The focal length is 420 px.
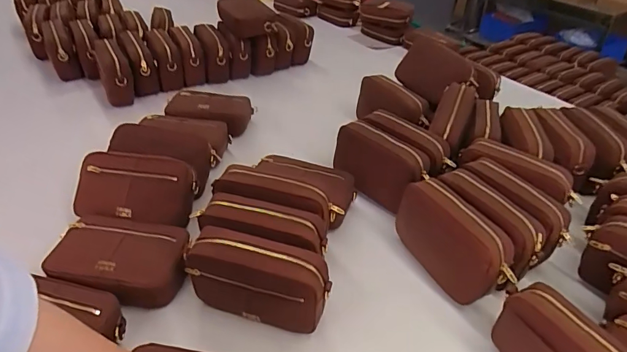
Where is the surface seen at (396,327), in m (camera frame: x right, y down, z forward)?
(0.118, 0.217, 0.599)

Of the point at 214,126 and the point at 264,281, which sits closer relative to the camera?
the point at 264,281

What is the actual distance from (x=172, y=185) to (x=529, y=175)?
61.6cm

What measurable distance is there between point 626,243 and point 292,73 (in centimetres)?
96.2

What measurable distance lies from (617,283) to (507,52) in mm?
1380

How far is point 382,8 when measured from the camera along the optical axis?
57.16 inches

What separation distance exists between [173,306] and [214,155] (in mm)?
296

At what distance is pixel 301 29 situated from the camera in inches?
48.33

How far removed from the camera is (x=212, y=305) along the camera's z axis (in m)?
0.619

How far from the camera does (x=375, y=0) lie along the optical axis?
1.480 m

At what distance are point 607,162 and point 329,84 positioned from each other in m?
0.763

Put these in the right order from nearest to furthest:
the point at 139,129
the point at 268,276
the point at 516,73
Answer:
the point at 268,276 → the point at 139,129 → the point at 516,73

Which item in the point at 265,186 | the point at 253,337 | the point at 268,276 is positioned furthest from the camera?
the point at 265,186

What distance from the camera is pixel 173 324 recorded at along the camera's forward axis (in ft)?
1.992

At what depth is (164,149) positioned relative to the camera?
79.5cm

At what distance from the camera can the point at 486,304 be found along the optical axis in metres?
0.650

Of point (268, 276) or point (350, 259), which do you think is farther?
point (350, 259)

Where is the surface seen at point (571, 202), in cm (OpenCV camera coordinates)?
(44.7, 4.5, 72.8)

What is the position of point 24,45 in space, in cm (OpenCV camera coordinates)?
(-85.8, -38.8, 124.8)

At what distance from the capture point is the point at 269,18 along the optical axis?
1.107m

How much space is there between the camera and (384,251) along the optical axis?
2.393ft

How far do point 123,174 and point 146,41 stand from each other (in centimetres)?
52.8

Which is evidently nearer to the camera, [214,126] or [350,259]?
[350,259]
